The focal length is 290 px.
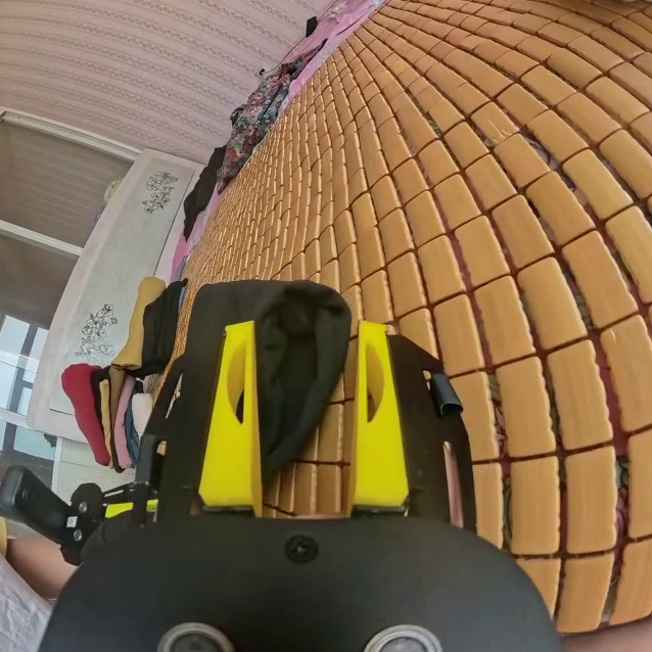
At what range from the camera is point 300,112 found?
47.1 cm

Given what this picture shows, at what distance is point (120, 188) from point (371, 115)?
177.5cm

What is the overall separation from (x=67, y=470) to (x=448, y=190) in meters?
1.601

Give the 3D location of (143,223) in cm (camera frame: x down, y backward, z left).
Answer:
(-58.5, -135.7, 102.6)

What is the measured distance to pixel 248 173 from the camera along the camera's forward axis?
0.672 meters

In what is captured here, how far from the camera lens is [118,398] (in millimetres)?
768

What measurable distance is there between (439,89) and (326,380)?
250 mm

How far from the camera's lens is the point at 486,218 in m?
0.134

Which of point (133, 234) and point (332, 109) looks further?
point (133, 234)

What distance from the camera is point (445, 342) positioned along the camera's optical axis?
0.453ft

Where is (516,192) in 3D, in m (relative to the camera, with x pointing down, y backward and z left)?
(-0.068, -0.122, -0.100)

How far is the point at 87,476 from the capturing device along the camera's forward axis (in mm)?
915

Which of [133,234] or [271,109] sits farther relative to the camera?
[133,234]

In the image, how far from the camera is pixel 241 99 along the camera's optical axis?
141.3 centimetres

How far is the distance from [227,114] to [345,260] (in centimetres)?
193.1

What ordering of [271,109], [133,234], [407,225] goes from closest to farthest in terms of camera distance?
1. [407,225]
2. [271,109]
3. [133,234]

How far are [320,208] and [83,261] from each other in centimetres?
147.0

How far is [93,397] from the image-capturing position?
72.2cm

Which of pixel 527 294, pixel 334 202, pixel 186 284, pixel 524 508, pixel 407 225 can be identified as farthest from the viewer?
pixel 186 284

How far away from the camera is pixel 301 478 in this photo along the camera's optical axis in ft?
0.607

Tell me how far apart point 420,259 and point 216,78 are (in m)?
1.949

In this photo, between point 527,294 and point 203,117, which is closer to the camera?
point 527,294

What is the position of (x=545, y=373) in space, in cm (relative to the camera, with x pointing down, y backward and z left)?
(1.9, -9.7, -9.0)
